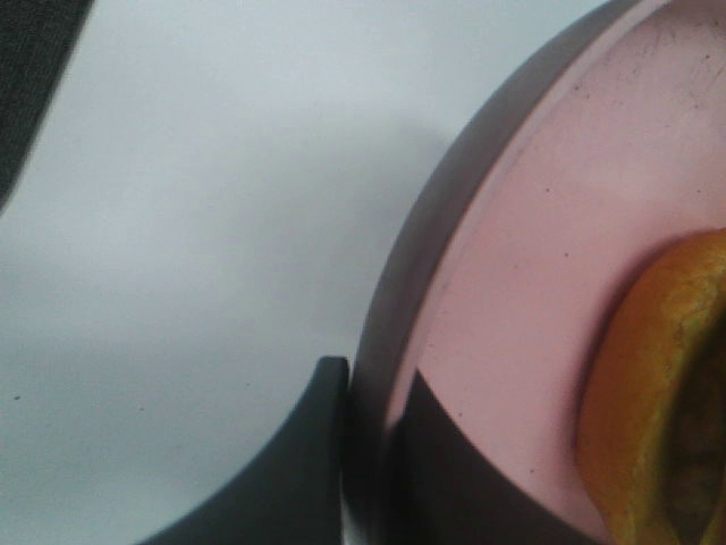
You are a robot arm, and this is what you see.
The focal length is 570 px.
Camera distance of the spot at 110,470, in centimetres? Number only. 22.7
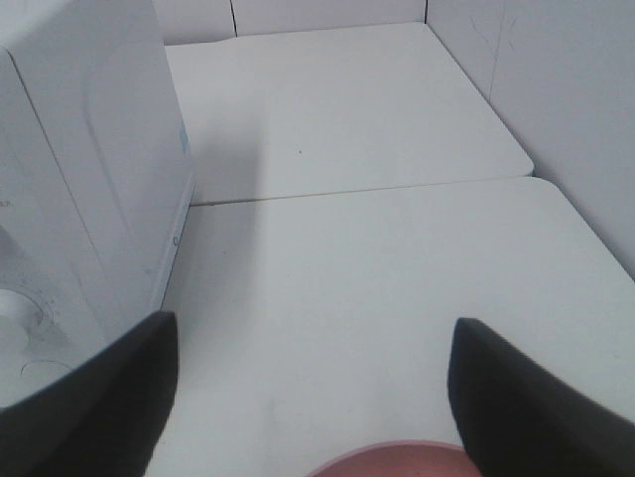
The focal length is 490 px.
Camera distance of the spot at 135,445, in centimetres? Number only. 9.4
